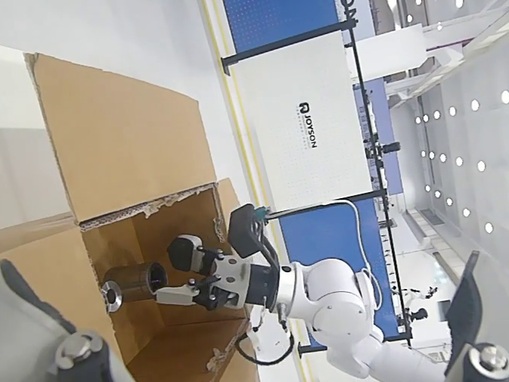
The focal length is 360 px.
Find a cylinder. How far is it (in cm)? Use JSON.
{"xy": [137, 281], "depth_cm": 49.6}
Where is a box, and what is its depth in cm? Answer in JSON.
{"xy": [130, 145], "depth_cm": 33.0}
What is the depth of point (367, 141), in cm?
311.8
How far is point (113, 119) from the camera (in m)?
0.312
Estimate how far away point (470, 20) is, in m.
5.457
